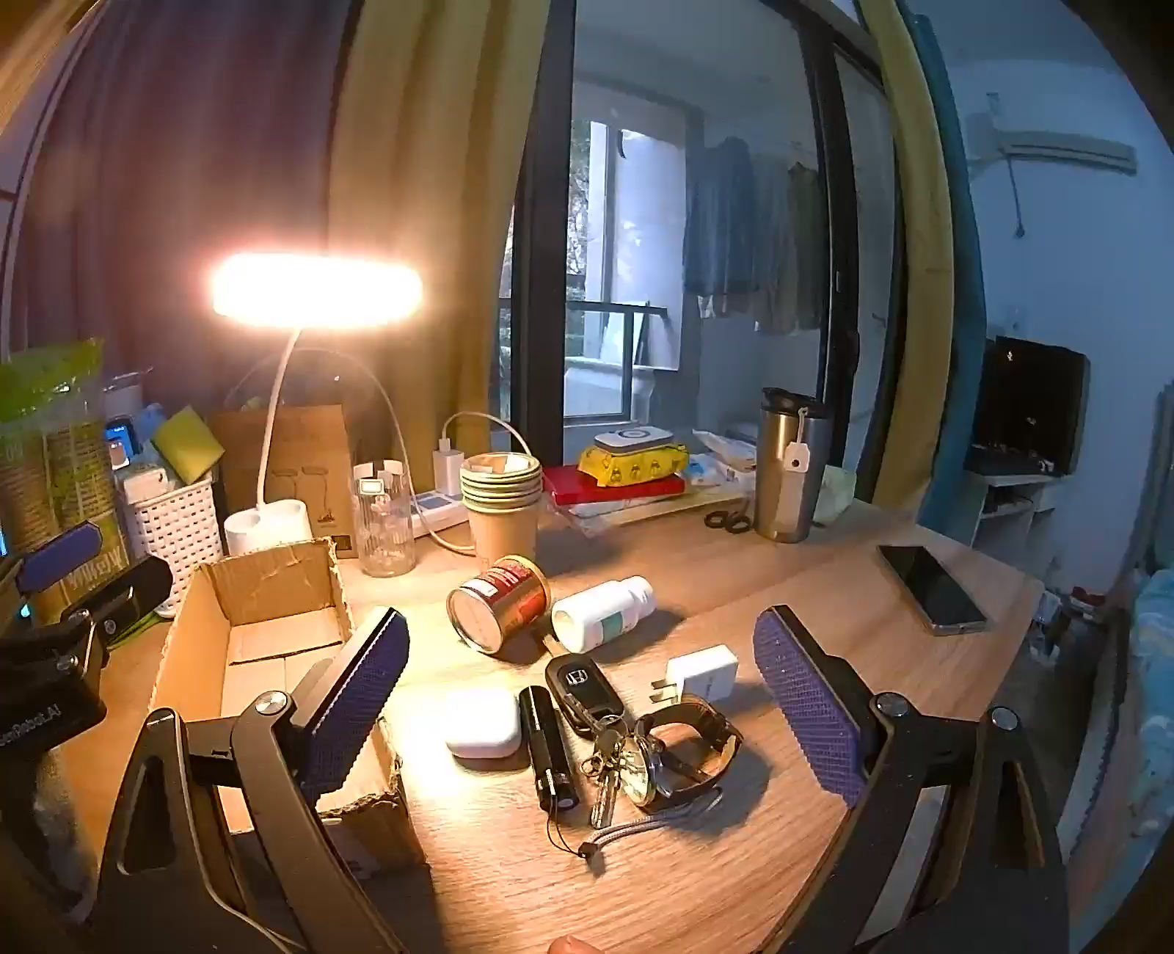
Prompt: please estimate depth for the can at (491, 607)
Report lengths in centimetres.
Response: about 29.7 centimetres

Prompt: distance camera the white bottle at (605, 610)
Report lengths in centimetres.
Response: about 31.4 centimetres

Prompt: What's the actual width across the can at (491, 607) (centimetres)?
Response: about 4.9 centimetres

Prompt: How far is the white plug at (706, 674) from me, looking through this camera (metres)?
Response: about 0.251 metres

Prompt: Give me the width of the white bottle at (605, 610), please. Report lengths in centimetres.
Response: about 4.1 centimetres

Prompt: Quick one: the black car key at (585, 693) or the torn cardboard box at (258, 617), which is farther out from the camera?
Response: the torn cardboard box

